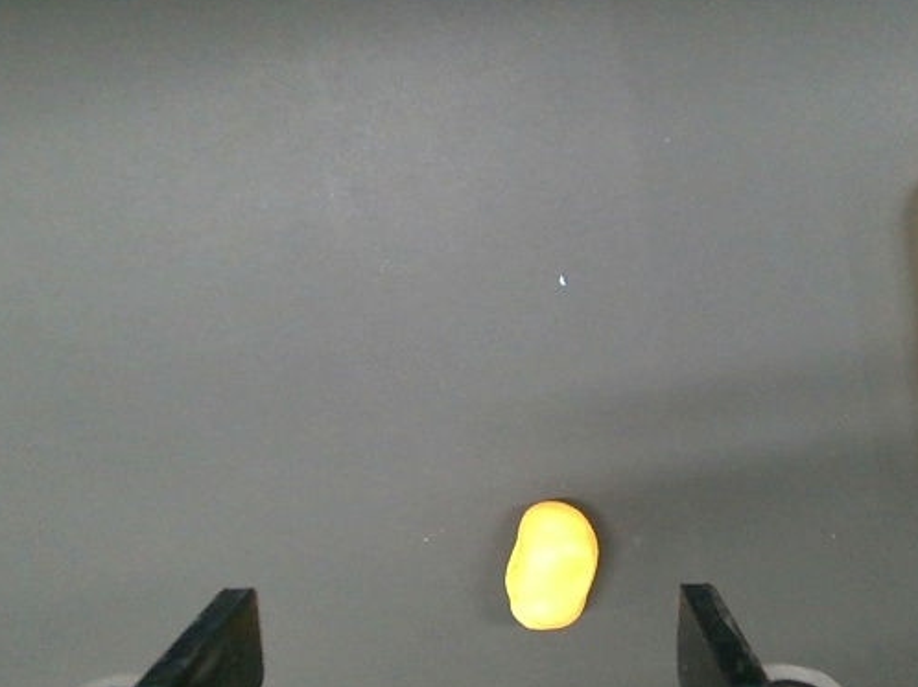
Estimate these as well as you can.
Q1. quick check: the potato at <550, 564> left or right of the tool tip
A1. Right

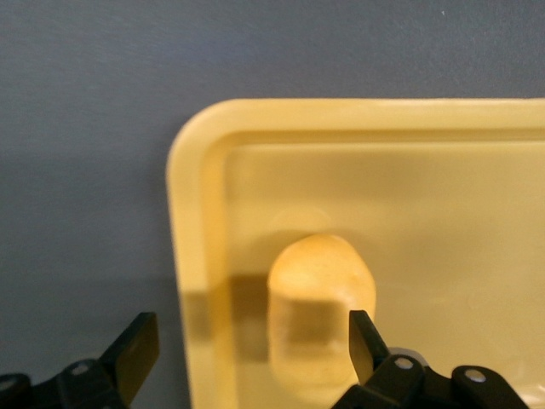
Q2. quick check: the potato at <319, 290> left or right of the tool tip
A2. Right

